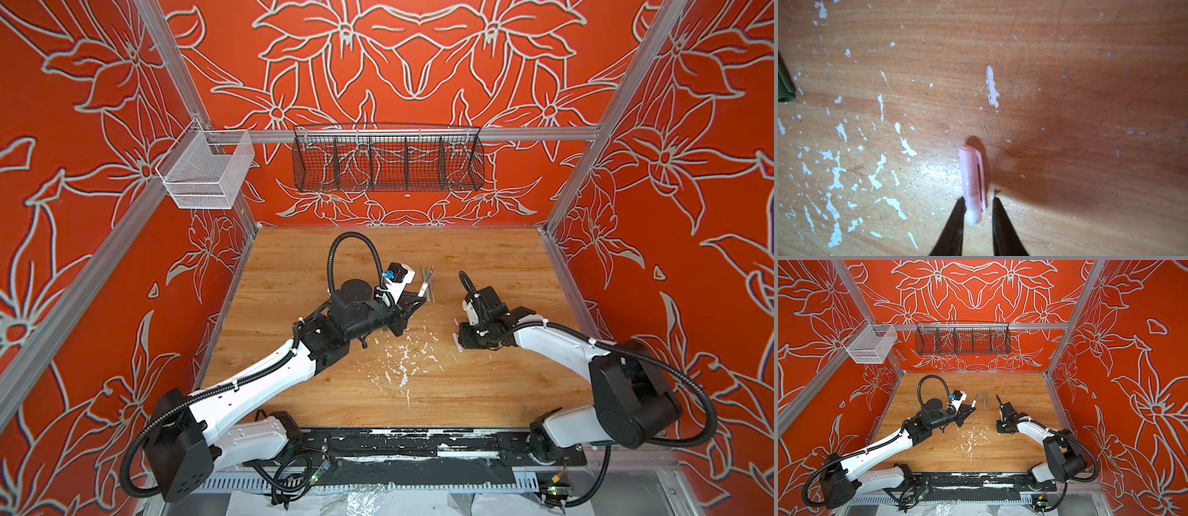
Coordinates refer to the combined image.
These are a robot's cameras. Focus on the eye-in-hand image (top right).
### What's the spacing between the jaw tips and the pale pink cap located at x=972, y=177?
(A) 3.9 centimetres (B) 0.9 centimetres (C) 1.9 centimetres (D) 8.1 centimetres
C

